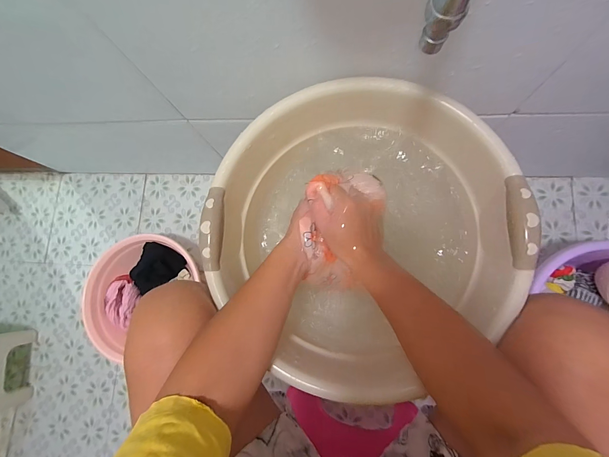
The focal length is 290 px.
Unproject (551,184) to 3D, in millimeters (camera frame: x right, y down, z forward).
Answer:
(666, -118, 776)

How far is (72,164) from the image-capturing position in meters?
0.962

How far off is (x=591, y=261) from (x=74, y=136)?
1492 mm

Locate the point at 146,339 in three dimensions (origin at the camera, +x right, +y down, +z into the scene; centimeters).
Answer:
(-17.2, 12.1, 31.3)

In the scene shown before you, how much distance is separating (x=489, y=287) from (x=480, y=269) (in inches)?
1.31

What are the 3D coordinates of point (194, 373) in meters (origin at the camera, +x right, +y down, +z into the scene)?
(-0.103, 0.134, 0.267)

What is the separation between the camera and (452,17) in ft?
0.525

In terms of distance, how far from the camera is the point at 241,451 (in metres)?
0.334

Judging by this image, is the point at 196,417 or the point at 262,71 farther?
the point at 262,71

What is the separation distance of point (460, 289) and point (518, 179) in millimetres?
165

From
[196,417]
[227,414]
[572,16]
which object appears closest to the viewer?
[196,417]

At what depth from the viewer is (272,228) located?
0.538m

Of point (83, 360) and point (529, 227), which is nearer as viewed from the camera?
point (529, 227)

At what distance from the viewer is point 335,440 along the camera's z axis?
641 mm

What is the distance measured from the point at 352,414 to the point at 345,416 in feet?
0.065

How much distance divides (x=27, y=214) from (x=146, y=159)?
411 mm

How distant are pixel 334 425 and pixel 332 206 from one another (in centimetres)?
55.5

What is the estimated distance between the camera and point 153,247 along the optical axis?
2.591 feet

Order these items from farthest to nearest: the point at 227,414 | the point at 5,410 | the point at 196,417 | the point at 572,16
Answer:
the point at 5,410 → the point at 572,16 → the point at 227,414 → the point at 196,417

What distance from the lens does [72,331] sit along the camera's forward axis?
89.3 centimetres

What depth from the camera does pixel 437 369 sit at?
11.21 inches

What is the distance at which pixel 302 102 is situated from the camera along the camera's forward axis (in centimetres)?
41.8

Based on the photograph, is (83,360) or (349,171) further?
(83,360)
